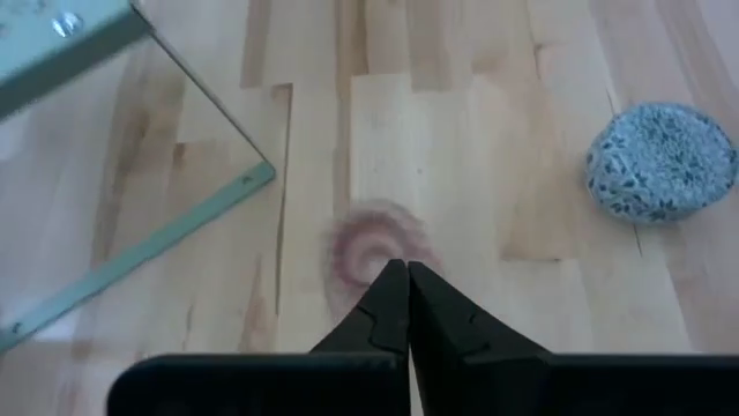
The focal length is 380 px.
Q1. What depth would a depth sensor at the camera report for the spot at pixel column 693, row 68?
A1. 24.6 cm.

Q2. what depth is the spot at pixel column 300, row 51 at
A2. 28.9 cm.

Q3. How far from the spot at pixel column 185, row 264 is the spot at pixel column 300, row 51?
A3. 17.8 cm.

